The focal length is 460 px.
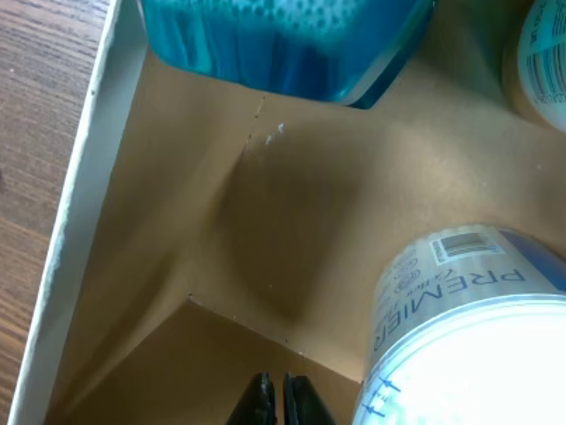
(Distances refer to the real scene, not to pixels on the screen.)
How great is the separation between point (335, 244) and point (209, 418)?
7.8cm

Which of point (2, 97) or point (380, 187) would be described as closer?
point (380, 187)

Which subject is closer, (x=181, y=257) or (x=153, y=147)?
(x=153, y=147)

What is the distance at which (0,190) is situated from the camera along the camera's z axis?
0.689 ft

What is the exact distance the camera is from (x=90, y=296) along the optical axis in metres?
0.10

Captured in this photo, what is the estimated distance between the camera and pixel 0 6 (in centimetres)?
19.1

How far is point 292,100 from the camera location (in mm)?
170

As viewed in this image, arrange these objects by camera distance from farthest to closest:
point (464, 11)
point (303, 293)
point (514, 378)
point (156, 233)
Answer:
point (303, 293)
point (464, 11)
point (156, 233)
point (514, 378)

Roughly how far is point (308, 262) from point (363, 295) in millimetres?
25

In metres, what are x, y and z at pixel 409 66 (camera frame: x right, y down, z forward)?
(0.044, -0.051, 0.159)

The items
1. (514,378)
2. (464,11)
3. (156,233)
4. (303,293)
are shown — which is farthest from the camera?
(303,293)

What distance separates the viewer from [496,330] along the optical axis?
92mm

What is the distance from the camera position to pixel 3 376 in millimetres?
235

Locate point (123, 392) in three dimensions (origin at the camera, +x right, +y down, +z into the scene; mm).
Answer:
(-48, 55, 137)

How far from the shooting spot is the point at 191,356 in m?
0.17

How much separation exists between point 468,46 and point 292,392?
0.13m

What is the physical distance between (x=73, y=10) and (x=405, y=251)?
161 millimetres

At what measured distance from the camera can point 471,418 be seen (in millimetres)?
98

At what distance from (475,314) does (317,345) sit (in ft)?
0.35

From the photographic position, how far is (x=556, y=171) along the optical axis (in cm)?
15.7

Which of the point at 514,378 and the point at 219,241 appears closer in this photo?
the point at 514,378

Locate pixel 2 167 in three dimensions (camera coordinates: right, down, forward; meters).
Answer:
(-0.127, -0.020, 0.207)
